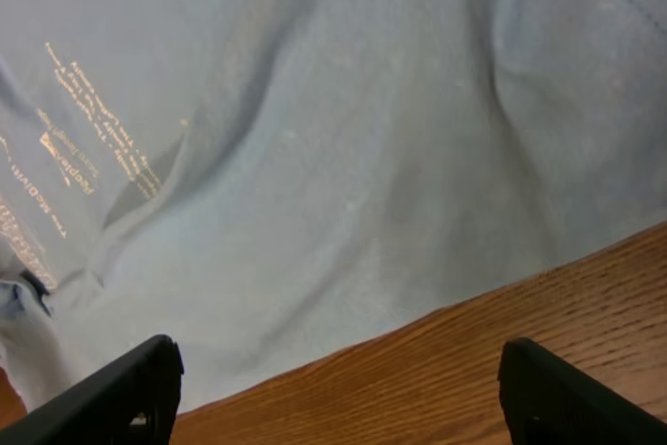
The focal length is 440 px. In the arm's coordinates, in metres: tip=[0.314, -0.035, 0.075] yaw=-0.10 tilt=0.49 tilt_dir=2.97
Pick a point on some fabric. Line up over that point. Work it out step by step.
Fabric: pixel (278, 147)
Going straight down, the gripper lands at: (449, 215)
Error right in the picture: about -0.078 m
Error up in the picture: about 0.014 m
Picture right, in the arm's axes = (cos(yaw), sin(yaw)) = (cos(-0.10), sin(-0.10)) = (0.995, -0.100)
Picture up, in the arm's axes = (-sin(yaw), cos(yaw)) = (0.100, 0.995)
Move = error right * picture right + error up * picture up = -0.078 * (0.995, -0.100) + 0.014 * (0.100, 0.995) = (-0.076, 0.022) m
Goal = tip + move = (0.314, -0.035) + (-0.076, 0.022) = (0.238, -0.013) m
Length of the move = sqrt((-0.076)^2 + 0.022^2) = 0.079 m
Already lined up (within 0.02 m)? 0.079 >= 0.02, so no
